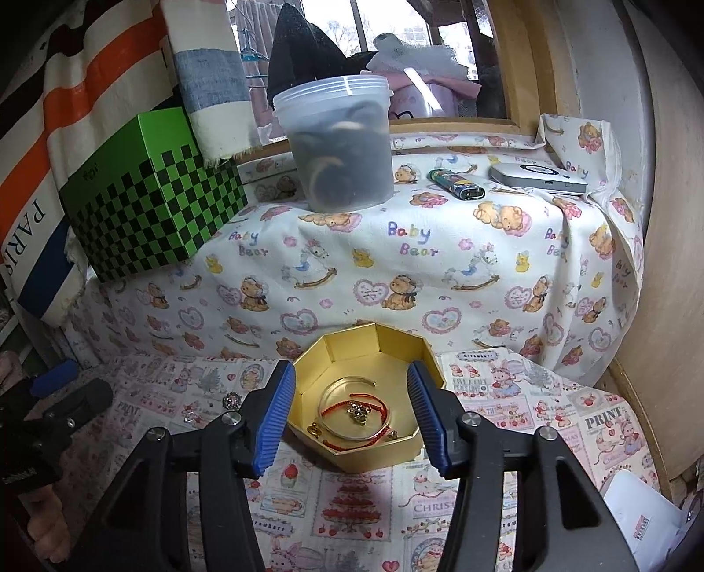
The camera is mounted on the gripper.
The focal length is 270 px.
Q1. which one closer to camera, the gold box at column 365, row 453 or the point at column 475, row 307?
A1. The gold box at column 365, row 453

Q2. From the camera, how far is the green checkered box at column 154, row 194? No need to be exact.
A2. 155 millimeters

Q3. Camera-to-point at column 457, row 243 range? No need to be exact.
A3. 180 millimeters

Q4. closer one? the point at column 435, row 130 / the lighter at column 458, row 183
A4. The lighter at column 458, row 183

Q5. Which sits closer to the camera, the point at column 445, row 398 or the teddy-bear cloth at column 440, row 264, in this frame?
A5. The point at column 445, row 398

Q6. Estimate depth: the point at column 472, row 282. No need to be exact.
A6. 200 millimeters

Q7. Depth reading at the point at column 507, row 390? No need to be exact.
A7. 201 millimeters

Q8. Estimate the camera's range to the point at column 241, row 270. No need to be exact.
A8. 219 millimeters

